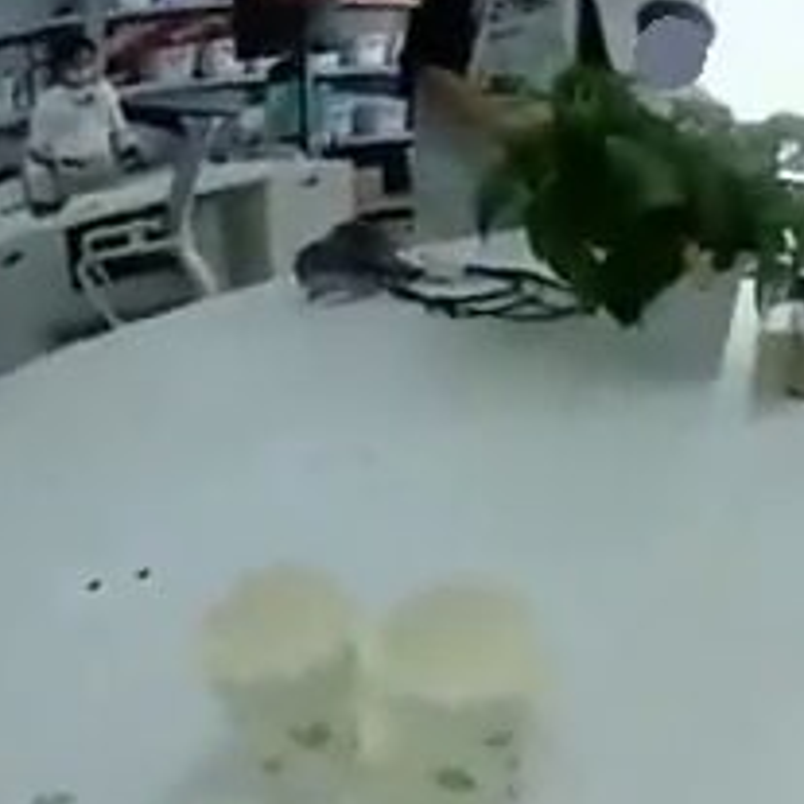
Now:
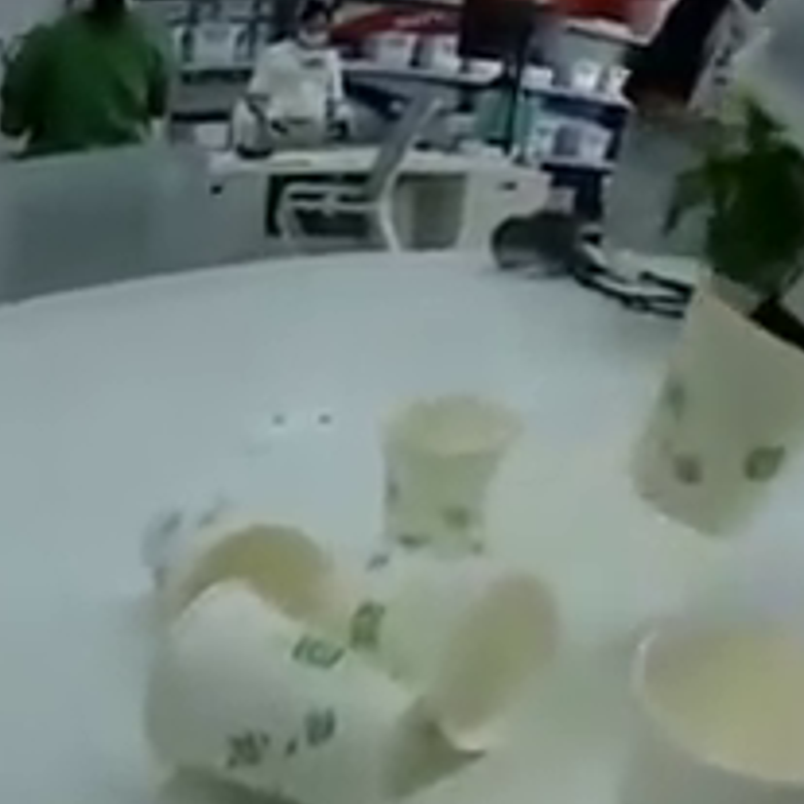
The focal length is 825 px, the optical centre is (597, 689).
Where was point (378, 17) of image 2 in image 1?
[153, 35]
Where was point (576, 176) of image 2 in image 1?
[379, 153]
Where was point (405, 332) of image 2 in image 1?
[219, 415]
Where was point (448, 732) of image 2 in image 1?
out of view
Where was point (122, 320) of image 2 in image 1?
out of view
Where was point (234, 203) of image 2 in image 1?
[34, 266]
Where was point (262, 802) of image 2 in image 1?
out of view
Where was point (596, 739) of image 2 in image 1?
out of view
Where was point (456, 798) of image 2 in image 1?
out of view
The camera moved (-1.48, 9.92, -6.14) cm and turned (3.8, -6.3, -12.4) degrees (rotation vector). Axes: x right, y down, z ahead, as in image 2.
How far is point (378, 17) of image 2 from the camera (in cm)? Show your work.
In image 1: (153, 35)
Lens distortion: too large to triangulate
Estimated depth ≈ 368.3 cm
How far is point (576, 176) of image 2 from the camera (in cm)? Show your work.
In image 1: (379, 153)
Lens distortion: too large to triangulate
Estimated depth ≈ 423.2 cm
